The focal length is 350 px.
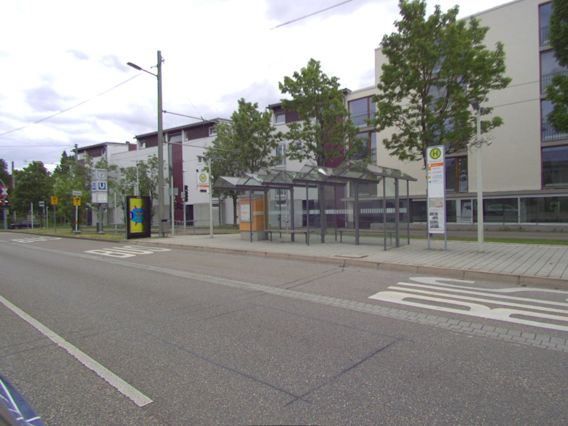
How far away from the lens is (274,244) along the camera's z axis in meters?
13.8

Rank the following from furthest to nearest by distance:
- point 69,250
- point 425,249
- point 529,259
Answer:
point 69,250, point 425,249, point 529,259

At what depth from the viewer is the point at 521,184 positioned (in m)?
21.1

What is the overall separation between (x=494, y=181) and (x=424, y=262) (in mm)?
16868

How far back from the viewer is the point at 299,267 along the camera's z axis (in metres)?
9.51

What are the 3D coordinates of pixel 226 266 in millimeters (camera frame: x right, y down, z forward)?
(-1697, 1511, 10401)

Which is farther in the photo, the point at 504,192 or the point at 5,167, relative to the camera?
the point at 5,167

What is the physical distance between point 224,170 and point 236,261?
69.0 feet

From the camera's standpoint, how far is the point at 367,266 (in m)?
8.98

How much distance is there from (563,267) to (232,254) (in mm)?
9269

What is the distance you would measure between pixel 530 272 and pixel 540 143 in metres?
17.5

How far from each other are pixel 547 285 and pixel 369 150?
22.3 m

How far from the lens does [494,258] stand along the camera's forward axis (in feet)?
29.1

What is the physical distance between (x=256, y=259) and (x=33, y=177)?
187 ft

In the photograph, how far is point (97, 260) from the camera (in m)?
13.1

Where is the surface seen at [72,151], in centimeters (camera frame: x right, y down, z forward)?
(-3100, -873, 5187)

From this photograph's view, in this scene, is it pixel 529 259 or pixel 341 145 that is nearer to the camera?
pixel 529 259

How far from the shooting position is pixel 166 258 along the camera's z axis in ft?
40.5

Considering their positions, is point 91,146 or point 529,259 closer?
point 529,259

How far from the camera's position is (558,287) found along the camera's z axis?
21.1 ft

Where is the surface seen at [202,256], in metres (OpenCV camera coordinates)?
(-2.85, 1.49, 12.40)

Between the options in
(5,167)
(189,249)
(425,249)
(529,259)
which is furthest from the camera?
(5,167)

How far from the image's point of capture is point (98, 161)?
49.0 m
